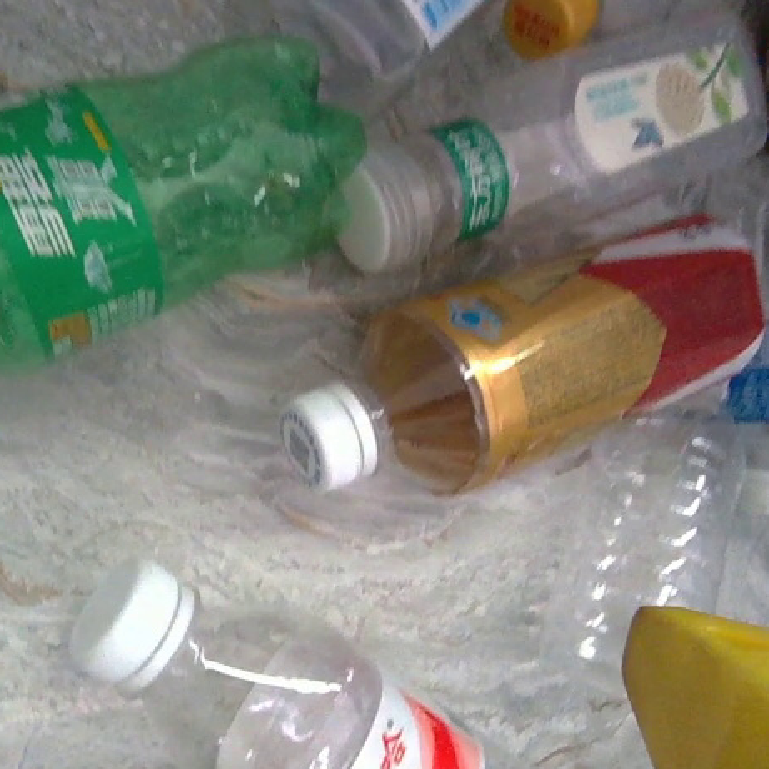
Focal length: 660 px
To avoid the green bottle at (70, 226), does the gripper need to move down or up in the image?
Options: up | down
down
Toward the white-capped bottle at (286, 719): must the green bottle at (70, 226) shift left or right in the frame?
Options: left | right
right
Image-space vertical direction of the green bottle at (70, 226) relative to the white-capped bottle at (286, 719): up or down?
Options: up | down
up
